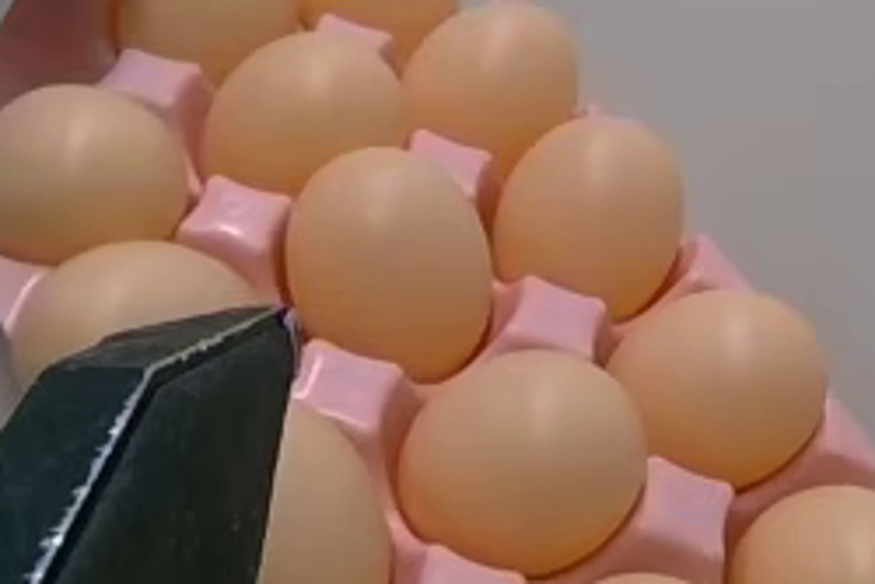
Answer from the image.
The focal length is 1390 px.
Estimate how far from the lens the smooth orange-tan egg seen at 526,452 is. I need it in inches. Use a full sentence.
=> Along the camera's viewing axis, the smooth orange-tan egg seen at 526,452 is 9.3 inches out.
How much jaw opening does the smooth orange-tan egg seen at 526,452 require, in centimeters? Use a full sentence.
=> The real width of the smooth orange-tan egg seen at 526,452 is roughly 4.0 centimeters.
